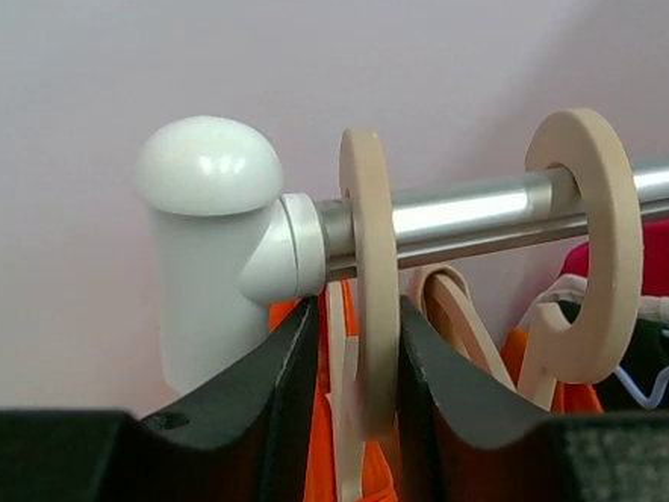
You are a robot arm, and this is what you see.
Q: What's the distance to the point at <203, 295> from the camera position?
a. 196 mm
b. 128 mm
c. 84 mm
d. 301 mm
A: b
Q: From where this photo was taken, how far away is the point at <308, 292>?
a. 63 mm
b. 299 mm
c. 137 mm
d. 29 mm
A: c
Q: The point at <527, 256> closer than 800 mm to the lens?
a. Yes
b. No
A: a
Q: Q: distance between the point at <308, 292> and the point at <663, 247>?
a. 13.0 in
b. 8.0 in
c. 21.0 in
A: a
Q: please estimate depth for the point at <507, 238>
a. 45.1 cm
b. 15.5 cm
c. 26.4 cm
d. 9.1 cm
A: b
